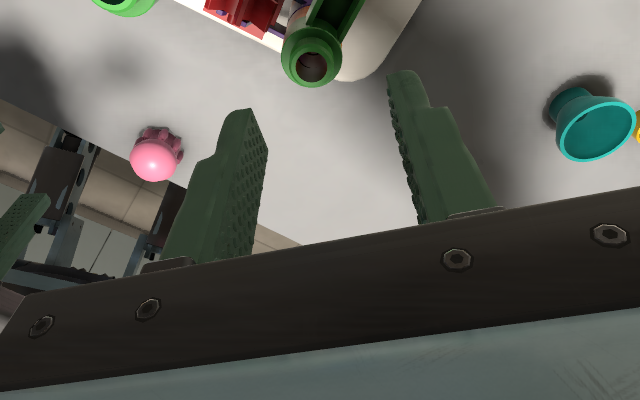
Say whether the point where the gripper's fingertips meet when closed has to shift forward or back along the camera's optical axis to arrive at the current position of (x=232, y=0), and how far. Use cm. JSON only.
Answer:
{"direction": "forward", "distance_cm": 8.0}

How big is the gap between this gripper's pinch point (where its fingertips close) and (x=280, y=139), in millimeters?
237

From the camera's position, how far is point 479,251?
5.9 cm

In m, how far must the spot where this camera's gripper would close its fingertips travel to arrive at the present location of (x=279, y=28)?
0.138

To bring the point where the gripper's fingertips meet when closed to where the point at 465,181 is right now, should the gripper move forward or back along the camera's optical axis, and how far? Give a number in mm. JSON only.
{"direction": "back", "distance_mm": 60}

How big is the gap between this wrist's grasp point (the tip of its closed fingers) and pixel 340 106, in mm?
217

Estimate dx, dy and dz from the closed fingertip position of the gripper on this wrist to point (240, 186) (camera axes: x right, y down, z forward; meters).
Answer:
(-0.024, 0.028, -0.031)

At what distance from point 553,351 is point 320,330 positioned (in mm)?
29

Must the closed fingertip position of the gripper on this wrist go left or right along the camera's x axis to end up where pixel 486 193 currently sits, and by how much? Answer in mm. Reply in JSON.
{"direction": "right", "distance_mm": 34}

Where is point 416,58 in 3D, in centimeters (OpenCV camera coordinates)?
(7.9, -11.6, 33.1)

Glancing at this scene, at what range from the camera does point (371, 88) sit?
348mm

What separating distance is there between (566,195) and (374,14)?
29.5 centimetres

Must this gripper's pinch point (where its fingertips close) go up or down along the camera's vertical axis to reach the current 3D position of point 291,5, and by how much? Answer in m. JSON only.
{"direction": "up", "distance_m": 0.099}

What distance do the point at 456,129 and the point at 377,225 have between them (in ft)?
1.170

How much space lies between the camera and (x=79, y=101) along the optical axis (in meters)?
0.355

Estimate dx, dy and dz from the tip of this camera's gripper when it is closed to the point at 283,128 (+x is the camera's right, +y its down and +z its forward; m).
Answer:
(-0.035, -0.035, 0.224)

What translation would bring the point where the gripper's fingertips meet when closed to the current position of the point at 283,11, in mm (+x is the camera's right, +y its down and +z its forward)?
(-27, -100, 131)

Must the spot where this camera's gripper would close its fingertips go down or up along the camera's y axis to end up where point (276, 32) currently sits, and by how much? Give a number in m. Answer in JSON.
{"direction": "up", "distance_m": 0.074}

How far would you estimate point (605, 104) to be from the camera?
0.306 meters

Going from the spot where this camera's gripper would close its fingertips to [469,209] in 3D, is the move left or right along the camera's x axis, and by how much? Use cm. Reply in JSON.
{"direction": "right", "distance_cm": 2.9}
